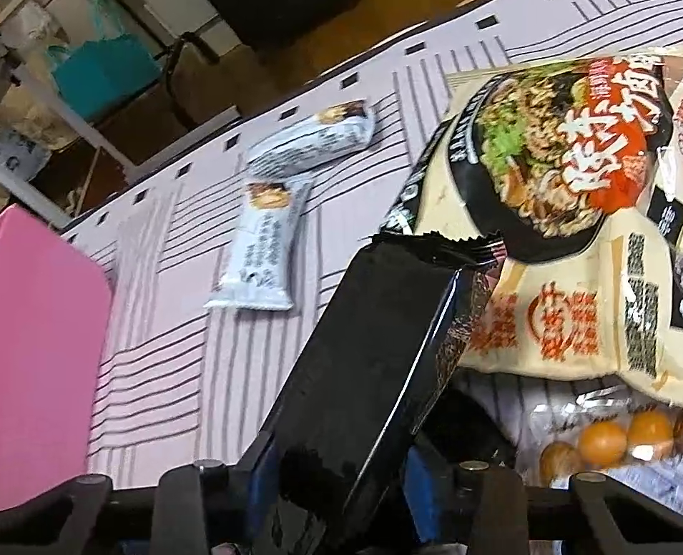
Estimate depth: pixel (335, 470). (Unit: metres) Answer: Approximately 0.120 metres.
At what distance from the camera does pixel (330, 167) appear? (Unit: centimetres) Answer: Roughly 32.7 centimetres.
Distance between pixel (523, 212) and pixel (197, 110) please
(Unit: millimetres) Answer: About 1477 millimetres apart.
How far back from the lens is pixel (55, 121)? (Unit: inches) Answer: Its depth is about 54.2 inches.
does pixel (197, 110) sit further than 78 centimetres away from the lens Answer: yep
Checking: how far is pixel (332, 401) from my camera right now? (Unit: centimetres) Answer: I'd say 12.8 centimetres.
